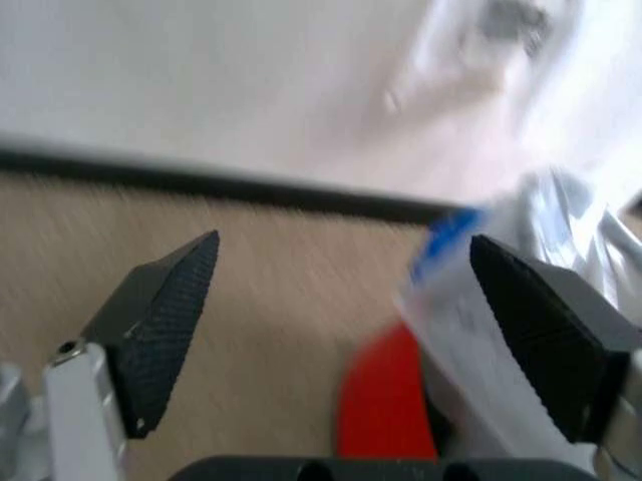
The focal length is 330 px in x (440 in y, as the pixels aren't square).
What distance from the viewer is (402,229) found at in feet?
2.004

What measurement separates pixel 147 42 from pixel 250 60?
10.9cm

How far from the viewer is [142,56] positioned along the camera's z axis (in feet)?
1.176

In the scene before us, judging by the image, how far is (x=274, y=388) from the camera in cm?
41.7

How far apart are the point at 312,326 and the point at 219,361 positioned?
133 mm

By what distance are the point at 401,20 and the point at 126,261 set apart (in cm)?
39.9

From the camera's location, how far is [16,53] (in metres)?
0.341

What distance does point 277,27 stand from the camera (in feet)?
1.170

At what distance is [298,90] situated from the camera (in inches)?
16.15

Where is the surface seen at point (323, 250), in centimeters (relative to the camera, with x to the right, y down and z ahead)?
(0.9, 0.6, 53.5)

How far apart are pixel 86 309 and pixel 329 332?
30.3 cm

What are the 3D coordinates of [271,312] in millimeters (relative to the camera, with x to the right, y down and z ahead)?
(-66, 71, 462)

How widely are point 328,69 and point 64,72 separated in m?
0.298

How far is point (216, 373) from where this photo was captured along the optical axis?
404 millimetres

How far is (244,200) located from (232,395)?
0.733 ft

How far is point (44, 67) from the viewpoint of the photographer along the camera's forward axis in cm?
35.3

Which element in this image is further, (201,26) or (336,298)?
(336,298)

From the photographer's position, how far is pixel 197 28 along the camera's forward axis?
0.347 metres

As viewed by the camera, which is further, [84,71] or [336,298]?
[336,298]

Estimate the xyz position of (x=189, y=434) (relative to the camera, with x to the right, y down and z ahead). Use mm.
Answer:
(-146, 160, 367)
